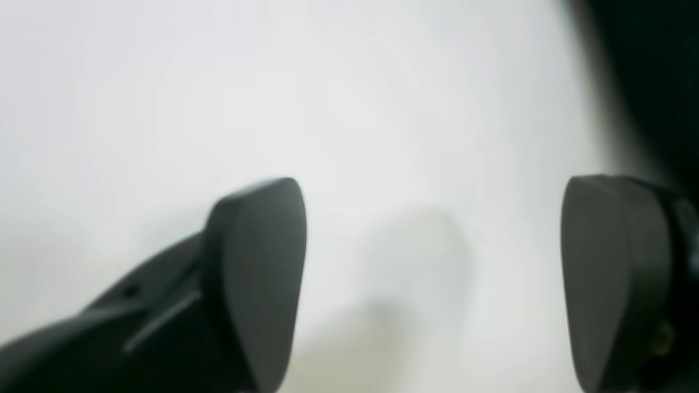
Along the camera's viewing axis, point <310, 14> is 177 mm out.
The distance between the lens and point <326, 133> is 167 mm.
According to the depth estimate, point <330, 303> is 156 mm from the camera.
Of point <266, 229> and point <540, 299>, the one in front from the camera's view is point <266, 229>.
